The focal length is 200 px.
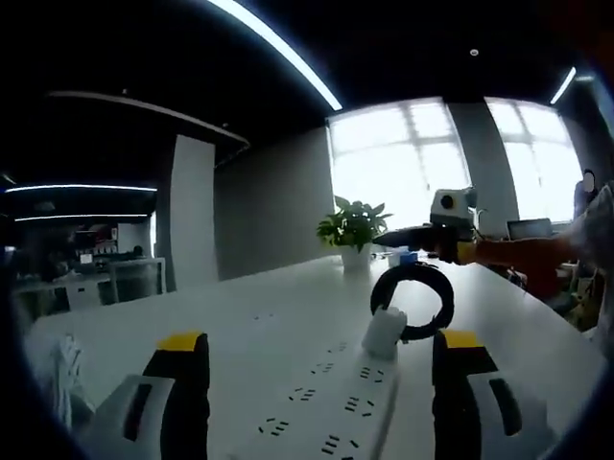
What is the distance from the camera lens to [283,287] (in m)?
0.713

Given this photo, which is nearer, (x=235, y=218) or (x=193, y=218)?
(x=193, y=218)

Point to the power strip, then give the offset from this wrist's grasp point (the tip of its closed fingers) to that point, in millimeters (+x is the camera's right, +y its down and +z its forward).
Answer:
[331, 407], offset (14, 79, -5)

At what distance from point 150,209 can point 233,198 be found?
8.981 feet

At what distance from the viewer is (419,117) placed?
1.917 m

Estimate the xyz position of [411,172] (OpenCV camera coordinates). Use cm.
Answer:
(106.9, -78.5, 204.0)

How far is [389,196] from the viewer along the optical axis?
7.123 feet

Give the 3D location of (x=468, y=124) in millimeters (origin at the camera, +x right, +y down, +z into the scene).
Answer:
(1809, -1409, 1599)

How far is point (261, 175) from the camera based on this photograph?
9.093ft

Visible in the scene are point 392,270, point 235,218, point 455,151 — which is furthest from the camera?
point 235,218

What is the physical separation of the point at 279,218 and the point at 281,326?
2.384 meters

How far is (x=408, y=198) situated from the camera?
2.076 metres

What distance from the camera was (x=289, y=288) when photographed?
692 millimetres

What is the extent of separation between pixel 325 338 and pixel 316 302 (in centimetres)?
20.6

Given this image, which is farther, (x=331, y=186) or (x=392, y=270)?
(x=331, y=186)

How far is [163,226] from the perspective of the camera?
6.579 ft

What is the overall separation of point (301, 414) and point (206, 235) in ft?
8.842

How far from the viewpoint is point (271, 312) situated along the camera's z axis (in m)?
0.447
